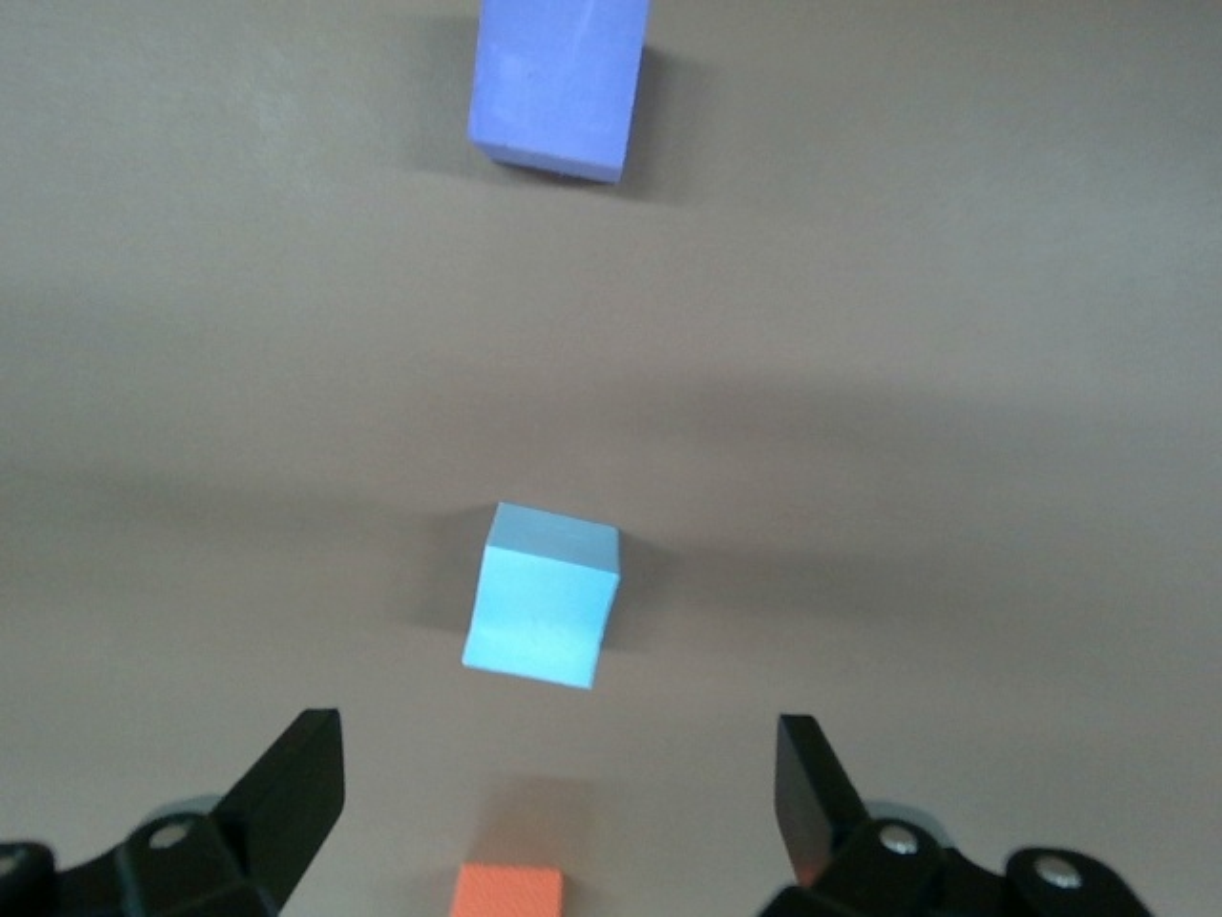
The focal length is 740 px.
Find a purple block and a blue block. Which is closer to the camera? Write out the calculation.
Purple block: pixel (556, 85), depth ≈ 27.5 cm
Blue block: pixel (541, 595), depth ≈ 33.3 cm
Depths: 27.5 < 33.3
Closer to the camera: purple block
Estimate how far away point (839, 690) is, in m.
0.42
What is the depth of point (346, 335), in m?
0.35
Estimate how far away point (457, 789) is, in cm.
42.6
